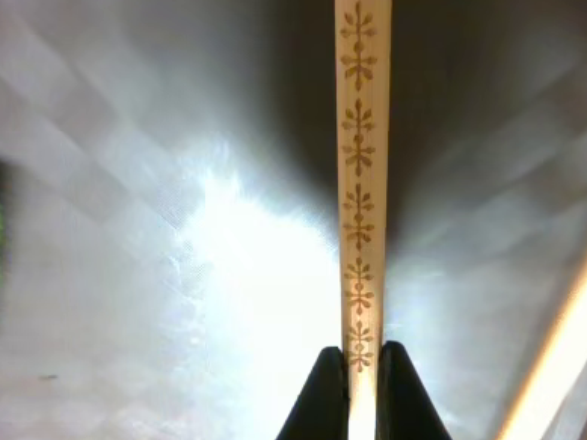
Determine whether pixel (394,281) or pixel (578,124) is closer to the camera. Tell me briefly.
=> Pixel (578,124) is closer.
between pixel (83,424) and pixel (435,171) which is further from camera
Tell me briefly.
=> Pixel (83,424) sits farther back.
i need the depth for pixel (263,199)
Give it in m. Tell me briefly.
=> Its depth is about 0.103 meters.
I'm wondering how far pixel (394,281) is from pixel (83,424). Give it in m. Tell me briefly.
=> Looks like 0.096 meters.
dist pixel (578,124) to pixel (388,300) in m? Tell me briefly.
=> Around 0.055 meters.
